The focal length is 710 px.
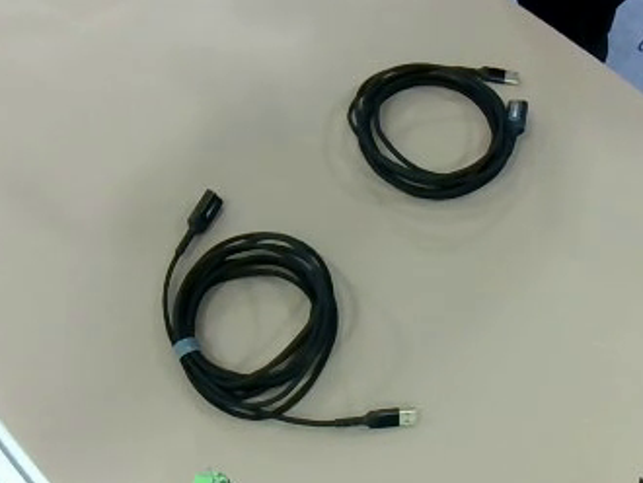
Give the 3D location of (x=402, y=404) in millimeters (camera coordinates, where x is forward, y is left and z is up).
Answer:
(497, -57, -116)

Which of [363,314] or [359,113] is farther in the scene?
[359,113]

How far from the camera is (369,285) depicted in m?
0.54

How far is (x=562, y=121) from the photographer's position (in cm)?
60.4

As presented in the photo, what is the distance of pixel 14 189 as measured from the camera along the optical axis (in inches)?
23.13

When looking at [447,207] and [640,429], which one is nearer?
[640,429]

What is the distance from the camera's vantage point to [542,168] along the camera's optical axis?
1.907 ft

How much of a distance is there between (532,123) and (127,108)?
360 millimetres

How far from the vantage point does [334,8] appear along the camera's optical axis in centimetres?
66.6

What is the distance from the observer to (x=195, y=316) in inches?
20.61

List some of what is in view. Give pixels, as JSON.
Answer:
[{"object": "smaller black ring", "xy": [375, 145]}]

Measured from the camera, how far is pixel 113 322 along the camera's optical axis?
530 mm

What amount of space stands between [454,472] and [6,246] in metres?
0.40

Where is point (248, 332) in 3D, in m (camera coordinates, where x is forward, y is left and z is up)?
(0.524, 0.055, -0.066)

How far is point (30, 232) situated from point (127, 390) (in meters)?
0.17

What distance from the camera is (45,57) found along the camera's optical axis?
65.3cm

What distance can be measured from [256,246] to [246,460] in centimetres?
16.1

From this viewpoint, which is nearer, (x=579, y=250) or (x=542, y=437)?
(x=542, y=437)
